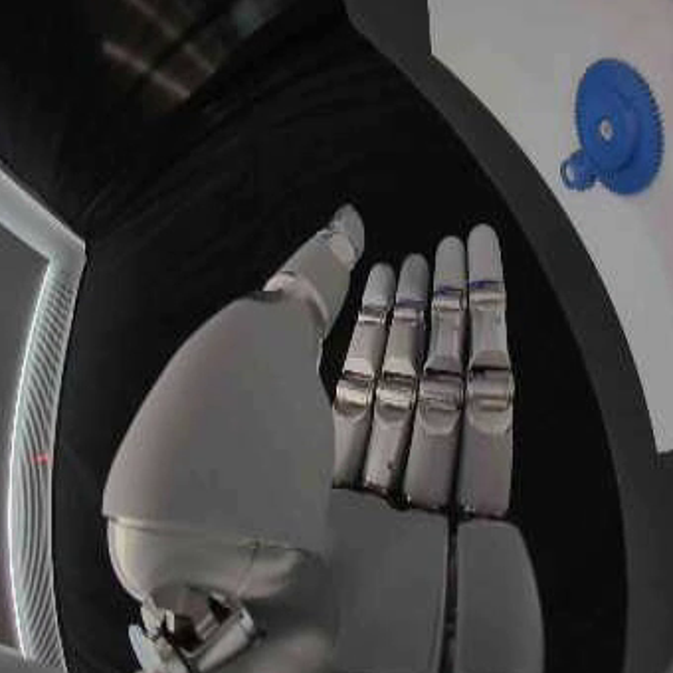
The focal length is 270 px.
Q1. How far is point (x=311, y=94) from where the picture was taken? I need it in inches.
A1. About 35.3 inches from the camera.

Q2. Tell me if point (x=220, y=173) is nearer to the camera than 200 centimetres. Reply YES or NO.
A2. YES

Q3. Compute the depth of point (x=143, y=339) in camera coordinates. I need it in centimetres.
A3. 78.4 centimetres or so.

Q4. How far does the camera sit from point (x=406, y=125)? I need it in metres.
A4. Roughly 0.738 metres from the viewpoint.

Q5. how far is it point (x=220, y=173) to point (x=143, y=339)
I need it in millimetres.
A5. Around 584 millimetres.

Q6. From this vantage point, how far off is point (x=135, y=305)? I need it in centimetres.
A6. Looks like 84.4 centimetres.

